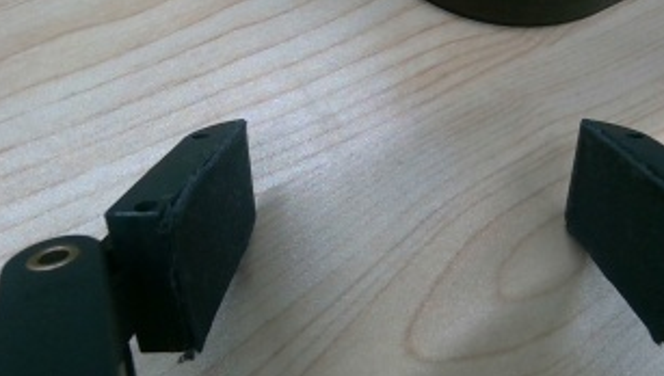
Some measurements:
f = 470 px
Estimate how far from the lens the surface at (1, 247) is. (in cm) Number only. 10.9
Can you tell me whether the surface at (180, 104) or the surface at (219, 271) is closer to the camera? surface at (219, 271)
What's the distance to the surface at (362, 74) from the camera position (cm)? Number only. 11.8
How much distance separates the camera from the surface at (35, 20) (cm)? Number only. 13.3
